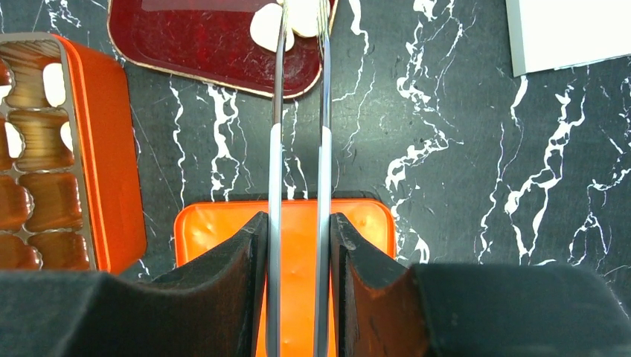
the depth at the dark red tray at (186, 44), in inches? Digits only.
10.3
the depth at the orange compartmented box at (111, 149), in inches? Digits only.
9.6
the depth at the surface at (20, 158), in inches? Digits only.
8.7
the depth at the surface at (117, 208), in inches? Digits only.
9.7
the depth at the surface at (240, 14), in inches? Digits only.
10.2
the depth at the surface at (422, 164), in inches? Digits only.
10.9
